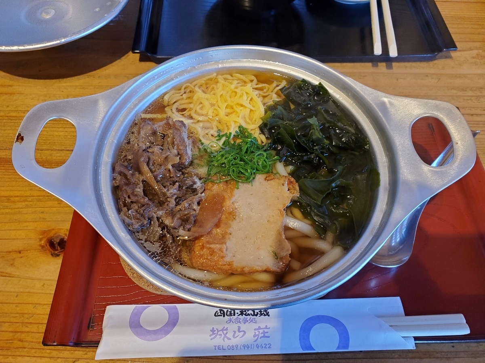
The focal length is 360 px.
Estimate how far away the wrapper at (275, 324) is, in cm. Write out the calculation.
Endpoints: (98, 347), (413, 337)
True size ≈ 20.9 cm
Size in the image = √((413 - 98)² + (347 - 337)²) = 315 px
Distance from the camera = focal length · true size / size in the image = 360 · 20.9 / 315 = 23.9 cm
